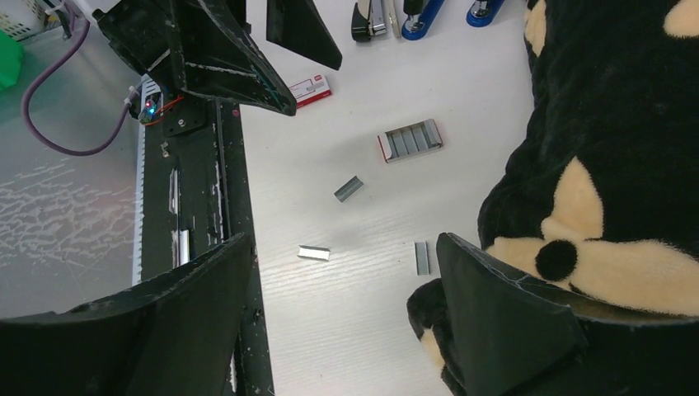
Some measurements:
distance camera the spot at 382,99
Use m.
about 0.485 metres
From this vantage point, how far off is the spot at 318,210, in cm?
about 43.6 centimetres
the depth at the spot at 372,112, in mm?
about 479 millimetres
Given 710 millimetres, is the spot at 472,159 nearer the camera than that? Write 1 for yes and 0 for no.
1
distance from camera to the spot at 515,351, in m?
about 0.080 metres
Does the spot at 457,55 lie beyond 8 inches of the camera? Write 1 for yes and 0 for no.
1
